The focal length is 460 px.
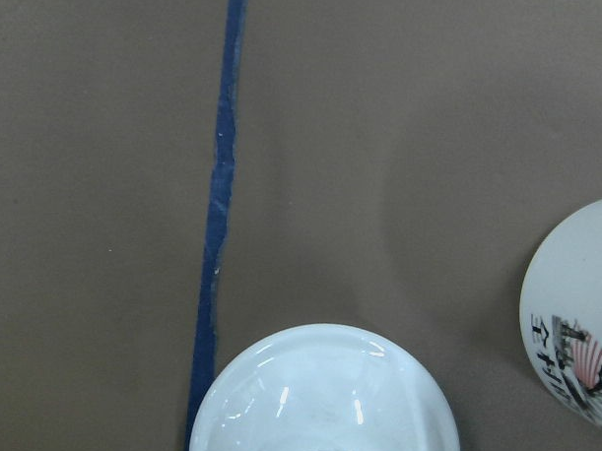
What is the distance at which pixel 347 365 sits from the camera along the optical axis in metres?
0.182

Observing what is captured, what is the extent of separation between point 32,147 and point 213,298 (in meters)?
0.099

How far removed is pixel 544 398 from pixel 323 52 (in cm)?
17.3

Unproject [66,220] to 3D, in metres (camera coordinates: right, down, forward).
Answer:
(-0.098, -0.002, 0.191)

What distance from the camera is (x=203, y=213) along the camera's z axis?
0.192 meters

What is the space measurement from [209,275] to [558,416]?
15.9cm

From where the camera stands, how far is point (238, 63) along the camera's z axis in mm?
192

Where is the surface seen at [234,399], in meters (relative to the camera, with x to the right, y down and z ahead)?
(-0.027, 0.069, 0.181)

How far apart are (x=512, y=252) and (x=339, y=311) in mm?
77

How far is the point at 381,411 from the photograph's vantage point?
181mm

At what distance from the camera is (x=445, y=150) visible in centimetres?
19.4

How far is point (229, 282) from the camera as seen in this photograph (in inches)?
7.55

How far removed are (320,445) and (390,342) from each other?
4.9 cm

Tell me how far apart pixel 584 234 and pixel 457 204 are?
4.7cm

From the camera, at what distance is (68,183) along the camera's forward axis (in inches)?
7.52

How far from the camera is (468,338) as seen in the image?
0.193 m

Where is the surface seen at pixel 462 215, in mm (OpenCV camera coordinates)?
(68, -4, 194)

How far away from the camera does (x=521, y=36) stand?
0.638ft
